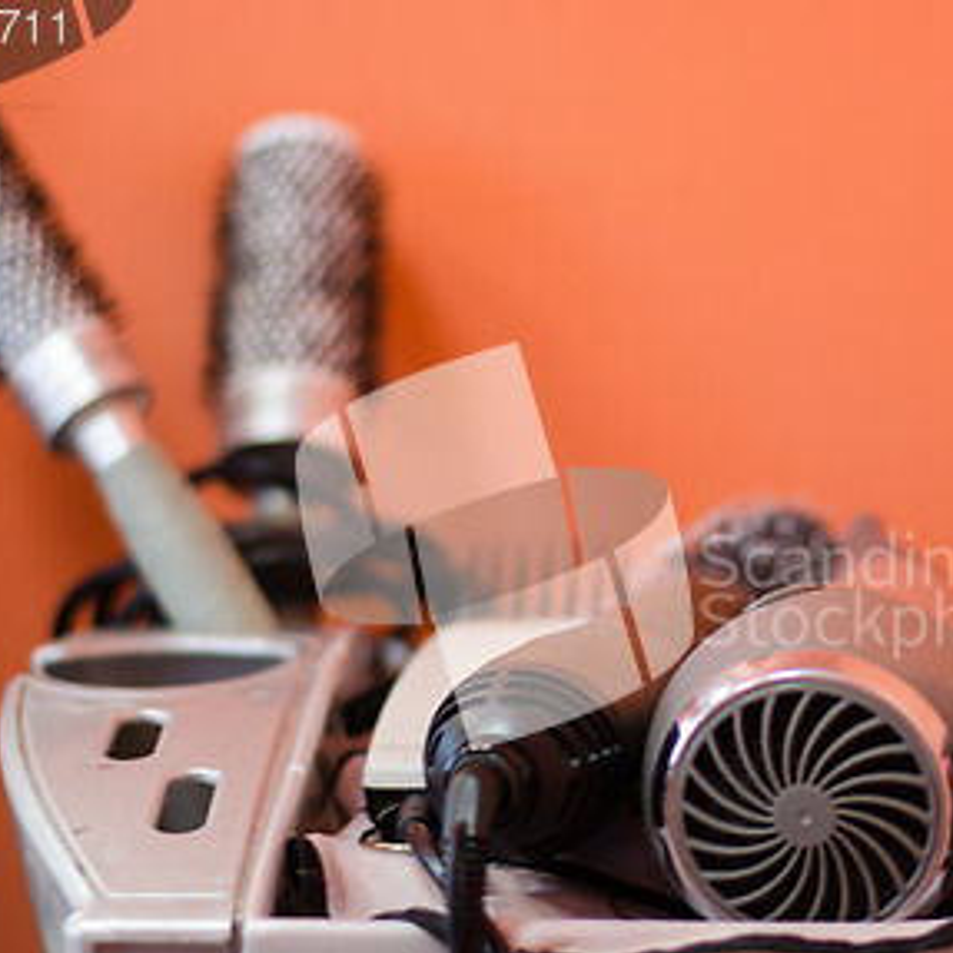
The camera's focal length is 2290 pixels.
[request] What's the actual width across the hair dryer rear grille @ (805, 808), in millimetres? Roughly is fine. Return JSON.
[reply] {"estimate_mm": 66}
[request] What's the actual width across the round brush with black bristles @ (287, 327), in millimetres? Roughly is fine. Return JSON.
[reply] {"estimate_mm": 59}
